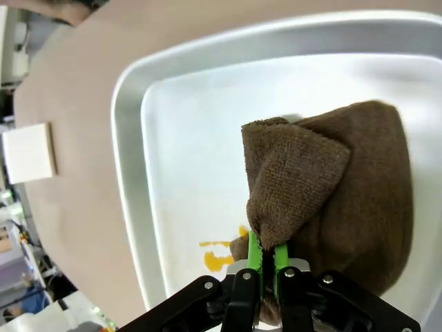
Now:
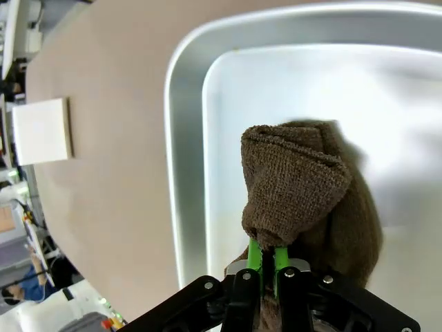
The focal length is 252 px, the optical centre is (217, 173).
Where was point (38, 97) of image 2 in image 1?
[25, 121]
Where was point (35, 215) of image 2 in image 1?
[31, 235]
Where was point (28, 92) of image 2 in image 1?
[17, 114]
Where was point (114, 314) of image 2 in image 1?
[108, 322]
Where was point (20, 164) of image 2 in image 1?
[12, 183]
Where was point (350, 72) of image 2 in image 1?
[238, 87]
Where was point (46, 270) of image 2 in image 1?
[44, 288]
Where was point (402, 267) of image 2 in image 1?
hidden
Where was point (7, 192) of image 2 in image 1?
[2, 213]
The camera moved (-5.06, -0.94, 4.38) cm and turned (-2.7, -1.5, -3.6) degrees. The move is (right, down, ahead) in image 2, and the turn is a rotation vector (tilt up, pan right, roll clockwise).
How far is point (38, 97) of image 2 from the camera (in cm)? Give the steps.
Match in image 1: (25, 121)
Lens distortion: too large to triangulate
Depth by eye ≈ 49.9 cm
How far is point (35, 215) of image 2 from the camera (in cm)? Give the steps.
Match in image 1: (31, 235)
Lens distortion: too large to triangulate
Depth by eye ≈ 169.5 cm
